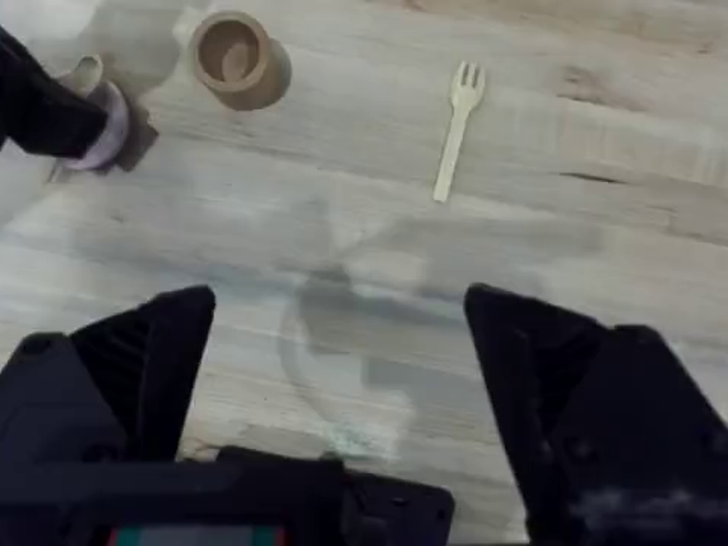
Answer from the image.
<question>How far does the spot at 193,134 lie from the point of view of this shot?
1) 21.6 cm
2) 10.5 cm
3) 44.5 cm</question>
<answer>3</answer>
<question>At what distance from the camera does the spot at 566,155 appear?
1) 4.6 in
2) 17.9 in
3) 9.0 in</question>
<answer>2</answer>
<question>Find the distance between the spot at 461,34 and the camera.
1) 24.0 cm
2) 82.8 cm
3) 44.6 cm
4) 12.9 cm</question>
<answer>3</answer>
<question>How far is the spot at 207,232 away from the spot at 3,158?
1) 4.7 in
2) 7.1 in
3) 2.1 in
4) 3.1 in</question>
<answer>2</answer>
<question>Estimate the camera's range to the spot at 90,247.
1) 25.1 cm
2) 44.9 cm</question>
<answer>2</answer>
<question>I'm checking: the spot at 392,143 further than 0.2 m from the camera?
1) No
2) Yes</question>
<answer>2</answer>
